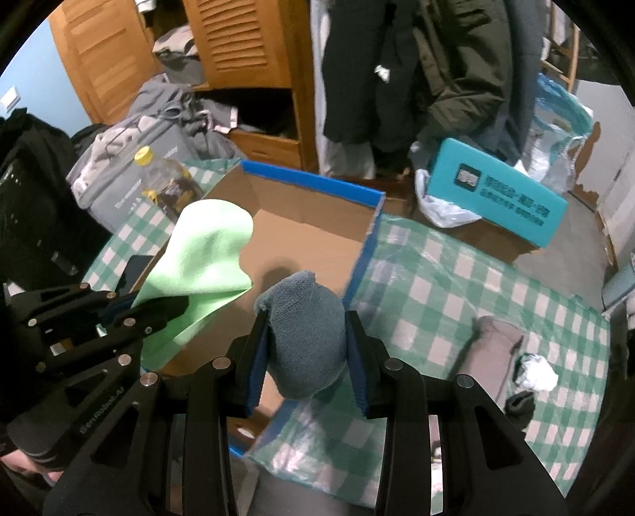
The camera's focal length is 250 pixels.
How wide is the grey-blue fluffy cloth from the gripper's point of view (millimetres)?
34
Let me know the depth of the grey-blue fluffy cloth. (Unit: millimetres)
104
